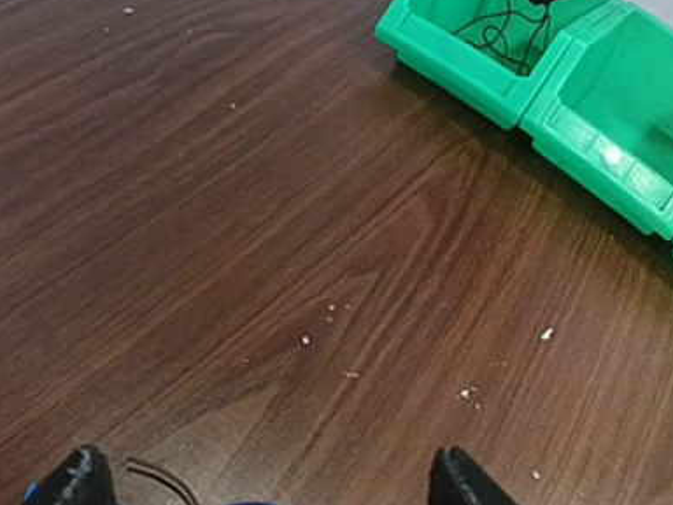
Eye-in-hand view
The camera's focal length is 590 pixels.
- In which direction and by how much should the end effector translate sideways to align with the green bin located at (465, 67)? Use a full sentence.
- The lateral move that lines the hand up with the green bin located at (465, 67) is 12.6 cm right.
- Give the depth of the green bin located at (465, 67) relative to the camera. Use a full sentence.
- The distance between the camera and the green bin located at (465, 67) comes out to 36.3 cm.
